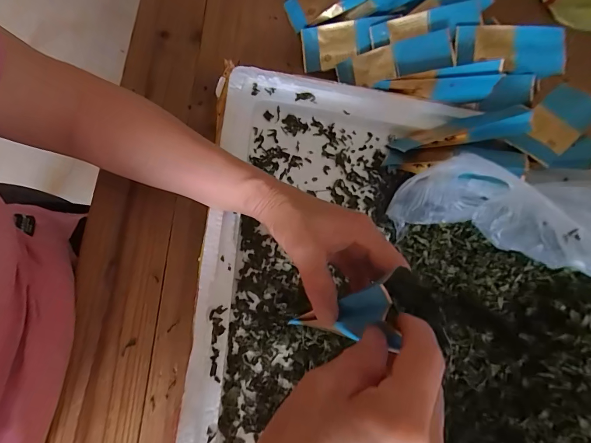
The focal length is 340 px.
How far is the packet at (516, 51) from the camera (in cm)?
40.7
